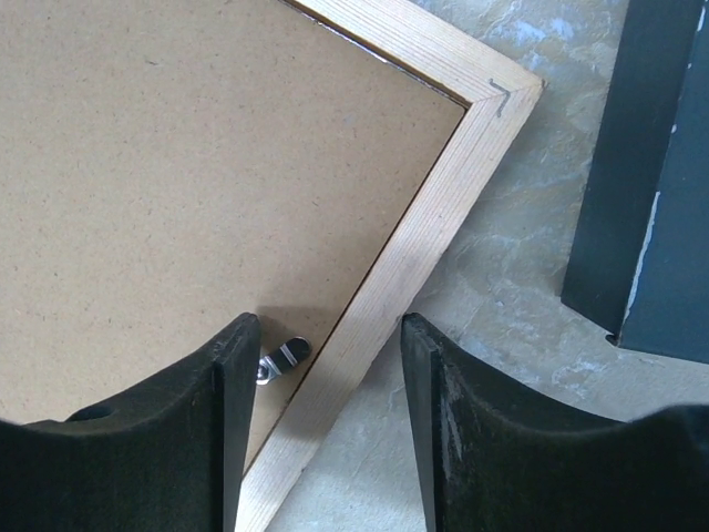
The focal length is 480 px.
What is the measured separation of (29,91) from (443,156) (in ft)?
0.437

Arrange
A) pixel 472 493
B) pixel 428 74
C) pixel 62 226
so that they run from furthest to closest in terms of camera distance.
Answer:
1. pixel 62 226
2. pixel 428 74
3. pixel 472 493

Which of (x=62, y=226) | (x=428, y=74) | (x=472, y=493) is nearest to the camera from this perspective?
(x=472, y=493)

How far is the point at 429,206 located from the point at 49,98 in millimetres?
126

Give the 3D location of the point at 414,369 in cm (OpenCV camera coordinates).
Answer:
(1.5, 2.7, 12.3)

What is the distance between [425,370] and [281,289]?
0.063 m

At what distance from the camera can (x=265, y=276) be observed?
0.504 ft

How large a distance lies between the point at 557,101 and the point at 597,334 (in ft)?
0.241

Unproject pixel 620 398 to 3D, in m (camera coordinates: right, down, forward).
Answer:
(0.086, 0.043, 0.156)

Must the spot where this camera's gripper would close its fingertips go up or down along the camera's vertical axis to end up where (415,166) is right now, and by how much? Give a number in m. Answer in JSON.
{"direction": "up", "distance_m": 0.047}

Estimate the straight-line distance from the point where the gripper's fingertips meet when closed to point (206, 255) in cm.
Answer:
4.6

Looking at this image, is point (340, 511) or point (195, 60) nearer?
point (195, 60)

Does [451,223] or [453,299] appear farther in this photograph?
[453,299]

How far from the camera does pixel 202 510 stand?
0.266ft

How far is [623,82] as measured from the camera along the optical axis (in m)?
0.137

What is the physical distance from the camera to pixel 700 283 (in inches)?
4.27

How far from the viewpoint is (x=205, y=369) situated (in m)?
0.095

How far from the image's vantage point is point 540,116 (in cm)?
14.9

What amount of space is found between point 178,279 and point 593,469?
13.6 cm

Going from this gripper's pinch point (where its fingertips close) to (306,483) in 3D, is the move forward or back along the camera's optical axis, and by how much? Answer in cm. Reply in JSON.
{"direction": "forward", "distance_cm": 1.9}

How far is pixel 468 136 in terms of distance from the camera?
0.439ft

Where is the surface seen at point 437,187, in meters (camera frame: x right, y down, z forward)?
(0.023, -0.022, 0.136)

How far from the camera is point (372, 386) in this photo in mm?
163

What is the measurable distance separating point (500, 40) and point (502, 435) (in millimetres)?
127

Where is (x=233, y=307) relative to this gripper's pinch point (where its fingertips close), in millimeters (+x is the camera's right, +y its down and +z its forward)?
(-32, -4, 6)

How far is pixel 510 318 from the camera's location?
156 millimetres

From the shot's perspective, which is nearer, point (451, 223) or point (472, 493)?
point (472, 493)
